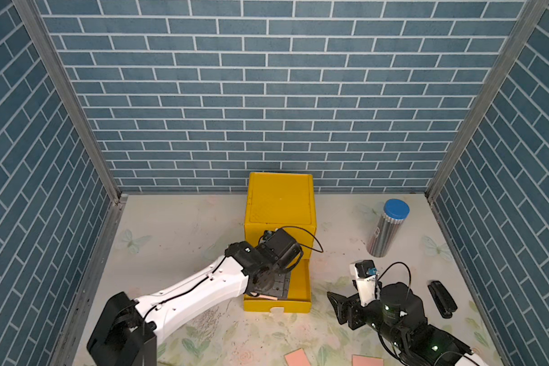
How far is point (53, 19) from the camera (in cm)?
81.6
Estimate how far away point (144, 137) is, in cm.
109.0
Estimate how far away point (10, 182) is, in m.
0.747
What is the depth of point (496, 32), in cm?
84.8
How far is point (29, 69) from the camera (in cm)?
81.8
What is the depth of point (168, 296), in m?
0.488
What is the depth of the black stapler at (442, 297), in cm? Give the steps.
Edges: (433, 279), (451, 315)
Actual size ≈ 10.9 cm
Apparent size = √((451 - 433)² + (315 - 279)²) = 40 px
Focal length ≈ 330 px
Distance from the camera = focal length × actual size / apparent size = 330 × 10.9 / 40 = 89.9 cm
